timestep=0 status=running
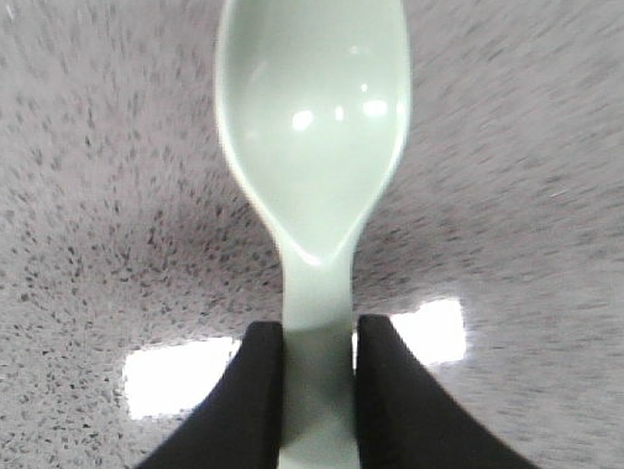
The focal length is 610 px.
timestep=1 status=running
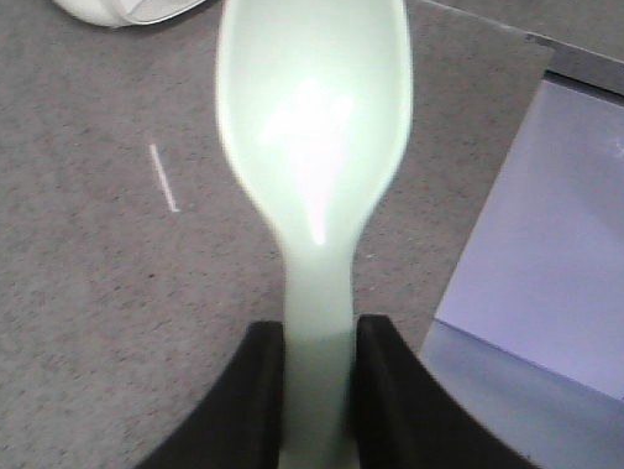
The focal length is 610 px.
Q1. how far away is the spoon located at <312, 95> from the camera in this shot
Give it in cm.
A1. Somewhere near 14.0 cm.

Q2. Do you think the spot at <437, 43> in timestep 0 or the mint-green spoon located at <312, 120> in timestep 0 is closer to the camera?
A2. Going with the mint-green spoon located at <312, 120> in timestep 0.

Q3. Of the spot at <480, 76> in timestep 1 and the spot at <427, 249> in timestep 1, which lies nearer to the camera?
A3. It's the spot at <427, 249> in timestep 1.

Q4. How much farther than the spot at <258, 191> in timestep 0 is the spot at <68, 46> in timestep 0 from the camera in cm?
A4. Just about 8.1 cm.

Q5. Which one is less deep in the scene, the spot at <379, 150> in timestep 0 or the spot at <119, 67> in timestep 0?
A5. The spot at <379, 150> in timestep 0 sits closer.

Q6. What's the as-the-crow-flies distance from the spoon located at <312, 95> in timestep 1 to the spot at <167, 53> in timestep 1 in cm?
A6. approx 55.4 cm

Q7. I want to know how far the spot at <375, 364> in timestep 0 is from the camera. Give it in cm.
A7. 9.8 cm from the camera.

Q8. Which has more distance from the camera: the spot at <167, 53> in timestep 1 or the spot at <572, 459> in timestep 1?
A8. Looks like the spot at <572, 459> in timestep 1.

